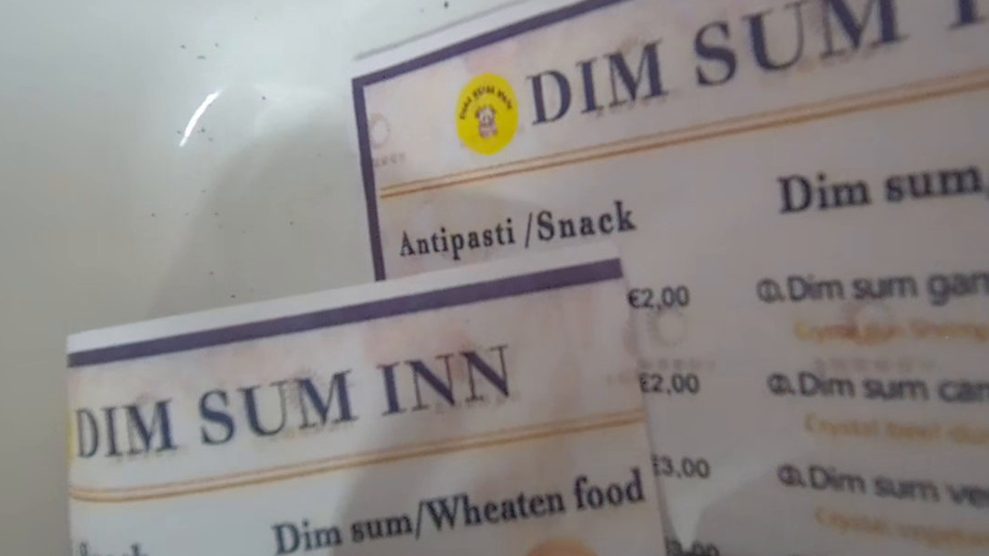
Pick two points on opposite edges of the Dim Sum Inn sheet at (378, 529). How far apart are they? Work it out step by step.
True size ≈ 10.3 cm
Endpoints: (72, 537), (662, 523)
Size in pixels = sqrt((662 - 72)^2 + (537 - 523)^2) = 590 px
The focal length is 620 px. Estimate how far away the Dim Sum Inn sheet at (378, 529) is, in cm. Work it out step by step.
Distance from the camera = focal length * true size / size in pixels = 620 * 10.3 / 590 = 10.8 cm
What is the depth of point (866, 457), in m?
0.079
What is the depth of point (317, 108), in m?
0.118
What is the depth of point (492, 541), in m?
0.098
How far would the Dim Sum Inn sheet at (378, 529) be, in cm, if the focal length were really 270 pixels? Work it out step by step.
Distance from the camera = focal length * true size / size in pixels = 270 * 10.3 / 590 = 4.7 cm
